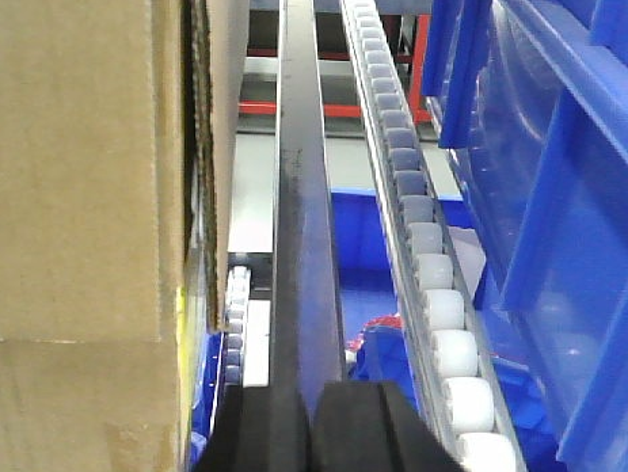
**What's the length of the vector from the point at column 596, row 92 to the dark steel divider at column 303, row 214?**
0.194 m

**What's the length of the vector from the point at column 48, row 117 to the point at column 609, row 406?**
0.241 m

**What's the length of the vector from the point at column 164, row 408 to the point at column 179, row 6?**
0.127 m

**What's the length of the vector from the point at column 406, row 220 to the point at column 8, row 375?**
0.340 m

**Determine whether the dark steel divider at column 303, row 214 is located at a distance greater than 0.23 m from the camera.**
yes

